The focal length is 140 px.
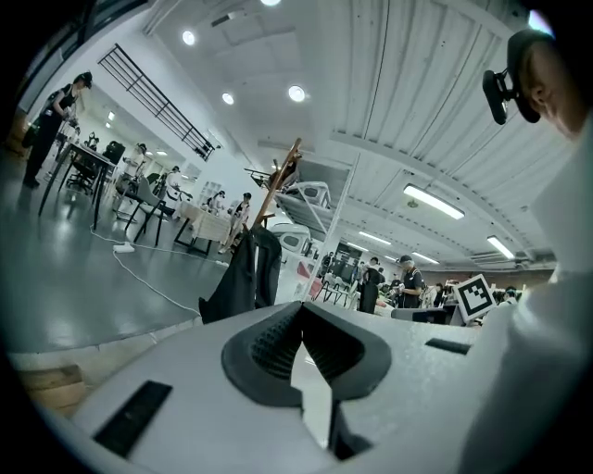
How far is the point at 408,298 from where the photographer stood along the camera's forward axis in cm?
164.2

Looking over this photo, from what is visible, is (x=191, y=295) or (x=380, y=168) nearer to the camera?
(x=191, y=295)

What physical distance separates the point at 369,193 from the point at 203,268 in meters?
3.504

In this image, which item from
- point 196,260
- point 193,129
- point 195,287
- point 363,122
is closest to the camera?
point 195,287

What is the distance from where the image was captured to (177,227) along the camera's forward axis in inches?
108.21

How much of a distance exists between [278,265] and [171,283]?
1.148 m

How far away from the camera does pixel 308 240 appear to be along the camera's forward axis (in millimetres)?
1226

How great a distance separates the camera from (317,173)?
133.4cm

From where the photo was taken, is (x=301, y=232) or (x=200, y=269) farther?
(x=200, y=269)

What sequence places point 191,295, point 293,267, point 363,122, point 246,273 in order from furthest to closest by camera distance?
point 293,267 > point 363,122 > point 191,295 > point 246,273

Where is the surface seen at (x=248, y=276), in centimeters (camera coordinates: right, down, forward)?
(-20.4, 17.6, 54.2)

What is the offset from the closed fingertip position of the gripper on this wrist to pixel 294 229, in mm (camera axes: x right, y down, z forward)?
(-43, -89, 1024)

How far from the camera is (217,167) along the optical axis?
191.24 inches

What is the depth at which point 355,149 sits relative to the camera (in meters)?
1.757

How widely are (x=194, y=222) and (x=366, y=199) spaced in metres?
3.595

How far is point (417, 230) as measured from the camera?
10.206 ft

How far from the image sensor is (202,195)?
452.4 centimetres

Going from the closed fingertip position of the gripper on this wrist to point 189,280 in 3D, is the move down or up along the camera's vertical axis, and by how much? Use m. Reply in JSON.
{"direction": "down", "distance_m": 0.457}

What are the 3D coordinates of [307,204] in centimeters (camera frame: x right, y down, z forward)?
(7.0, -23.7, 110.6)

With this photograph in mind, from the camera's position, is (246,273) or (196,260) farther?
(196,260)

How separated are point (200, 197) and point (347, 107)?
17.371 feet

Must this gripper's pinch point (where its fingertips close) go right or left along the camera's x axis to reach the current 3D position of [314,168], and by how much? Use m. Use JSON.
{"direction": "right", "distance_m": 0.146}

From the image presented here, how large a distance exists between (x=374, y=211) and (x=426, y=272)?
153.56 inches

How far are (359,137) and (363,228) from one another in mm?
3410

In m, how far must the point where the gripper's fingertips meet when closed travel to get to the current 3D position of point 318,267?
0.884

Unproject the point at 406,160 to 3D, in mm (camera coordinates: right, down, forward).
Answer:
(1500, -1017, 1528)

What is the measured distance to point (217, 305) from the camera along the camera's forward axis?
47.6 centimetres
